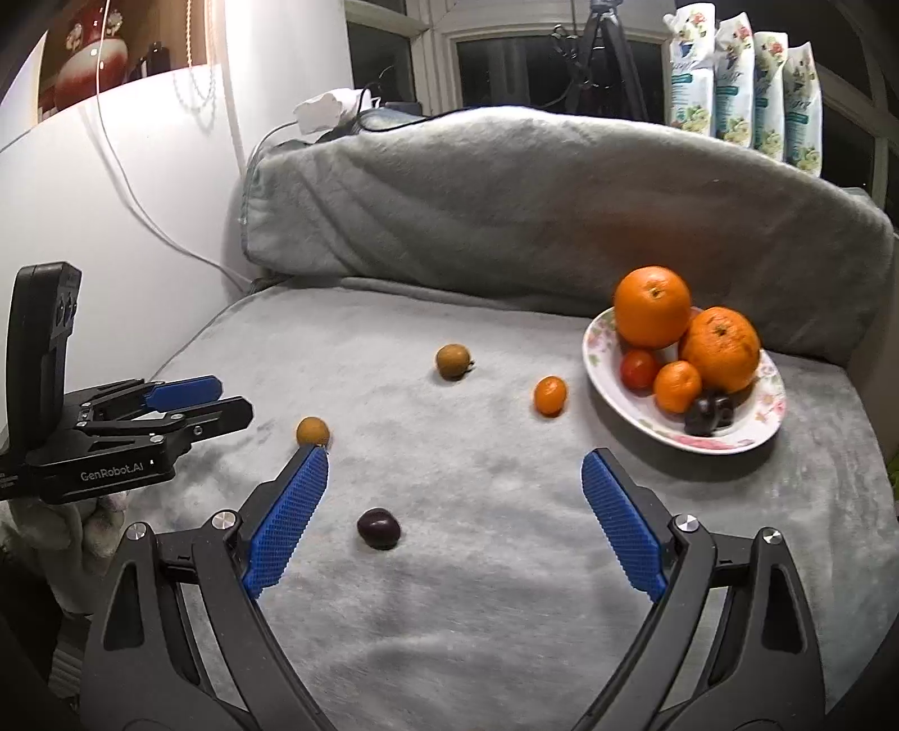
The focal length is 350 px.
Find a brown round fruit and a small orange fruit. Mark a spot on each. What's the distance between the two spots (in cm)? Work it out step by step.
Brown round fruit: pixel (453, 361), depth ≈ 27.0 cm
Small orange fruit: pixel (549, 395), depth ≈ 23.3 cm
Difference in the image plane ≈ 7.1 cm
Depth difference = 27.0 − 23.3 = 3.7 cm
Distance = √(difference in the image plane² + depth difference²) = √(7.1² + 3.7²) = 8.0 cm
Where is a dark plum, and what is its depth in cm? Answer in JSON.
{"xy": [378, 527], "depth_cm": 16.3}
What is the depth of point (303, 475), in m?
0.09
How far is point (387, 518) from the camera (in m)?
0.17
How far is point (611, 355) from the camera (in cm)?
25.4
